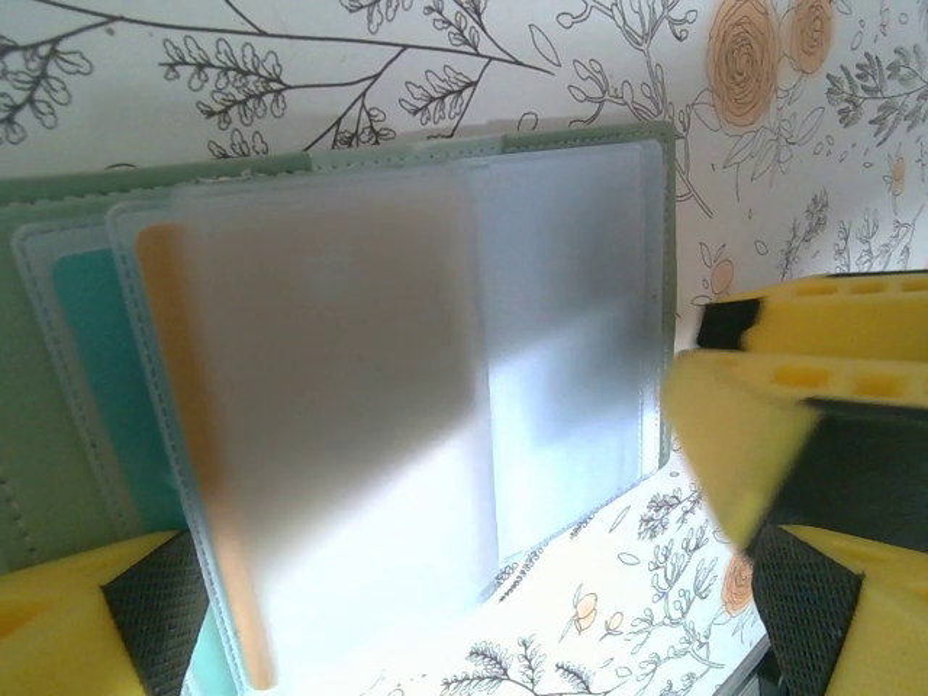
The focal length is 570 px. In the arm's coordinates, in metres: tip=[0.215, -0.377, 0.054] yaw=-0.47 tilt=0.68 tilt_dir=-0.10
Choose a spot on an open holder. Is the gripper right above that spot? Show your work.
Open holder: at (22, 435)
Spot straight below the gripper: (401, 497)
Error right in the image ≈ -0.057 m
Error up in the image ≈ 0.025 m
Image right, in the arm's axes = (cos(yaw), sin(yaw)) = (cos(-0.47), sin(-0.47)) = (0.892, -0.453)
Image up, in the arm's axes = (-sin(yaw), cos(yaw)) = (0.453, 0.892)
Move = error right × image right + error up × image up = -0.057 × (0.892, -0.453) + 0.025 × (0.453, 0.892) = (-0.040, 0.048) m
Target = tip + move = (0.215, -0.377) + (-0.040, 0.048) = (0.175, -0.329) m
Distance to move = √((-0.040)² + 0.048²) = 0.062 m
Lined up (within 0.02 m)? 0.062 ≥ 0.02, so no
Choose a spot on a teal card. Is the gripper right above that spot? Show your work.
Teal card: at (80, 348)
Spot straight below the gripper: (401, 497)
Error right in the image ≈ -0.049 m
Error up in the image ≈ 0.037 m
Image right, in the arm's axes = (cos(yaw), sin(yaw)) = (cos(-0.47), sin(-0.47)) = (0.892, -0.453)
Image up, in the arm's axes = (-sin(yaw), cos(yaw)) = (0.453, 0.892)
Move = error right × image right + error up × image up = -0.049 × (0.892, -0.453) + 0.037 × (0.453, 0.892) = (-0.027, 0.055) m
Target = tip + move = (0.215, -0.377) + (-0.027, 0.055) = (0.188, -0.322) m
Distance to move = √((-0.027)² + 0.055²) = 0.061 m
Lined up (within 0.02 m)? 0.061 ≥ 0.02, so no
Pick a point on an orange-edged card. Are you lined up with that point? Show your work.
Orange-edged card: at (200, 421)
Spot straight below the gripper: (401, 497)
Error right in the image ≈ -0.035 m
Error up in the image ≈ 0.024 m
Image right, in the arm's axes = (cos(yaw), sin(yaw)) = (cos(-0.47), sin(-0.47)) = (0.892, -0.453)
Image up, in the arm's axes = (-sin(yaw), cos(yaw)) = (0.453, 0.892)
Move = error right × image right + error up × image up = -0.035 × (0.892, -0.453) + 0.024 × (0.453, 0.892) = (-0.020, 0.037) m
Target = tip + move = (0.215, -0.377) + (-0.020, 0.037) = (0.195, -0.340) m
Distance to move = √((-0.020)² + 0.037²) = 0.042 m
Lined up (within 0.02 m)? 0.042 ≥ 0.02, so no
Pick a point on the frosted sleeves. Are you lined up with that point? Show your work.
Frosted sleeves: at (334, 406)
Spot straight below the gripper: (401, 497)
Error right in the image ≈ -0.013 m
Error up in the image ≈ 0.023 m
Image right, in the arm's axes = (cos(yaw), sin(yaw)) = (cos(-0.47), sin(-0.47)) = (0.892, -0.453)
Image up, in the arm's axes = (-sin(yaw), cos(yaw)) = (0.453, 0.892)
Move = error right × image right + error up × image up = -0.013 × (0.892, -0.453) + 0.023 × (0.453, 0.892) = (-0.001, 0.026) m
Target = tip + move = (0.215, -0.377) + (-0.001, 0.026) = (0.214, -0.351) m
Distance to move = √((-0.001)² + 0.026²) = 0.026 m
Lined up (within 0.02 m)? 0.026 ≥ 0.02, so no
